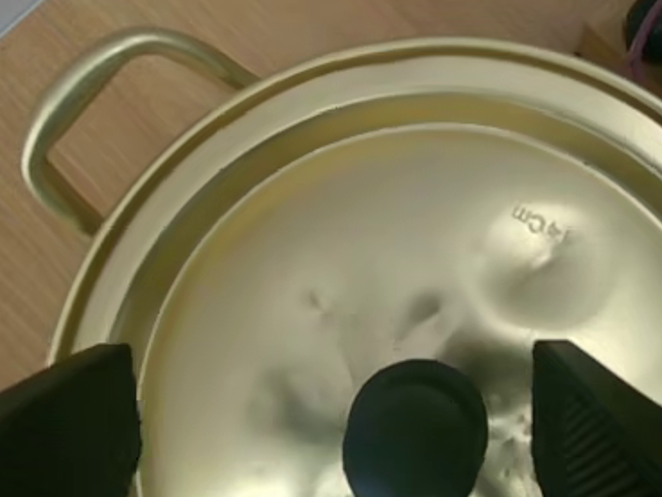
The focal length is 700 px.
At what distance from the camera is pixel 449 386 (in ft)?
0.407

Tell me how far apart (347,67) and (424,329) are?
6.0 centimetres

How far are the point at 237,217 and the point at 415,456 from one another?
0.229 feet

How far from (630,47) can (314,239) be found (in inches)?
3.71

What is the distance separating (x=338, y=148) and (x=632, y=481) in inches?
4.00

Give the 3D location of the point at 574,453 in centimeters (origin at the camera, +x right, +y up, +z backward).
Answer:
(3.3, -2.8, -9.4)

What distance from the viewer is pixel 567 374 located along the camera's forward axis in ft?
0.323

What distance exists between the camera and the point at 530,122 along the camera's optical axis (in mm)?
147

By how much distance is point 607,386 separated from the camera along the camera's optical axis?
9.1cm

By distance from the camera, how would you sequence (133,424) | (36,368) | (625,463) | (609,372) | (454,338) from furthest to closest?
1. (36,368)
2. (454,338)
3. (133,424)
4. (609,372)
5. (625,463)

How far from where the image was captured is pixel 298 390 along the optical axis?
0.151m

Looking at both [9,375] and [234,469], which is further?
[9,375]

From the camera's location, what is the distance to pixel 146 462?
0.534 feet

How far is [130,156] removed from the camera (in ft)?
0.806

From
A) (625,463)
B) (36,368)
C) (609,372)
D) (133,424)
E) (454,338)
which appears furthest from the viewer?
(36,368)

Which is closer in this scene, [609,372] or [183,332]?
[609,372]

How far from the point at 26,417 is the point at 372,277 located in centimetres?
7.7

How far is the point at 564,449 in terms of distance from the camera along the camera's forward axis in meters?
0.099

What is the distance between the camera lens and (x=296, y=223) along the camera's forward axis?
0.158 metres

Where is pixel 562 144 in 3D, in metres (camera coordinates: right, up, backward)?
(0.050, 0.023, -0.146)

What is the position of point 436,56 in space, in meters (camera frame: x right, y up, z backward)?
(0.023, 0.042, -0.150)

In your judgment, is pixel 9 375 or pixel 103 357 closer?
pixel 103 357
